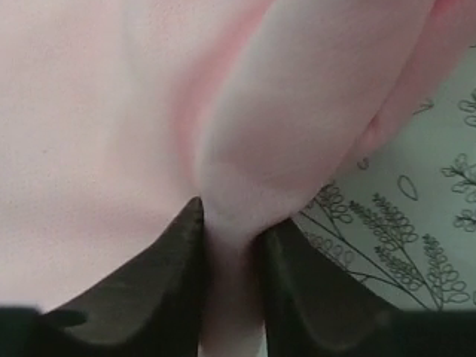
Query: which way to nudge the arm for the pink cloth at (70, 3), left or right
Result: left
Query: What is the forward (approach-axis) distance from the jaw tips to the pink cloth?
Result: 49 millimetres
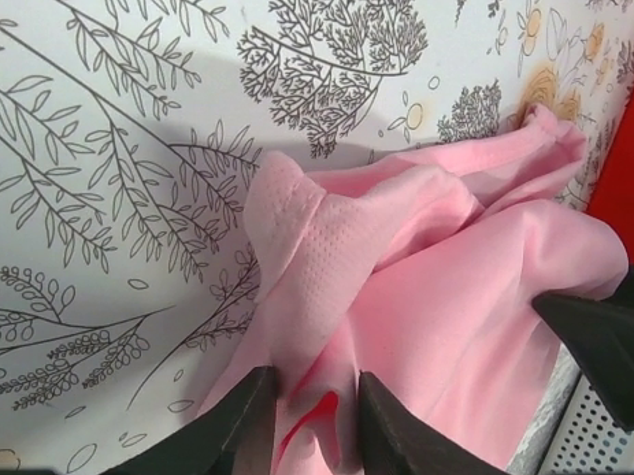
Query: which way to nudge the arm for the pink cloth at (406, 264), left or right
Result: right
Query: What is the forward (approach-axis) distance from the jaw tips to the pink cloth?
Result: 51 millimetres
